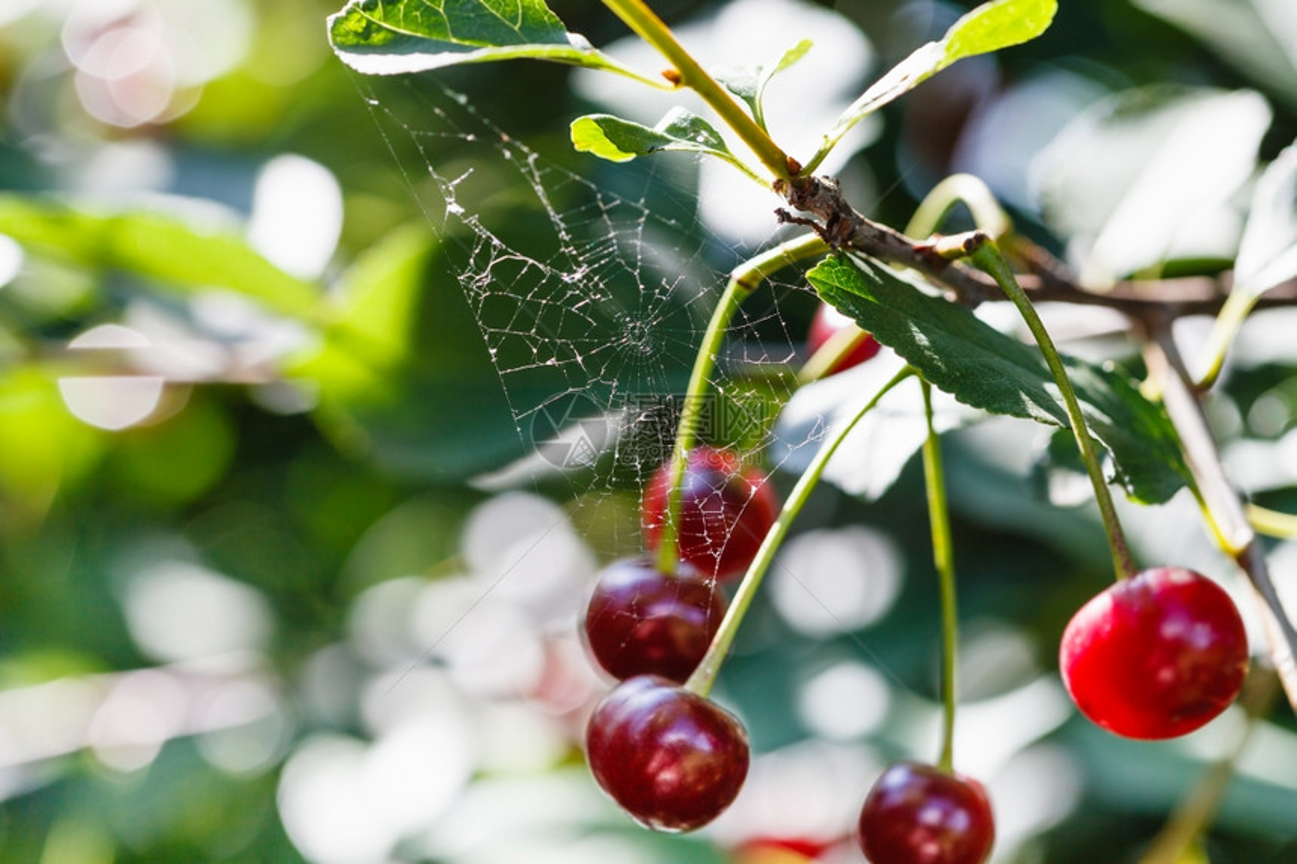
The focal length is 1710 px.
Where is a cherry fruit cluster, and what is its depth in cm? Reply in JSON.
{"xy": [668, 646], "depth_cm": 19.3}
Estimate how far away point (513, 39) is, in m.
0.155
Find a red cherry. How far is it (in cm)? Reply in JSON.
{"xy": [1155, 655], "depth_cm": 16.7}
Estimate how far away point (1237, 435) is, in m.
0.277
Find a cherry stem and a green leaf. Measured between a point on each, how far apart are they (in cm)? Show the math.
Cherry stem: pixel (1018, 297), depth ≈ 16.0 cm
Green leaf: pixel (1008, 373), depth ≈ 16.6 cm
Gap in the image plane ≈ 0.7 cm
Depth gap = 16.6 − 16.0 = 0.6 cm
Total distance = √(gap in the image plane² + depth gap²) = √(0.7² + 0.6²) = 0.9 cm
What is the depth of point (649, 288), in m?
0.263
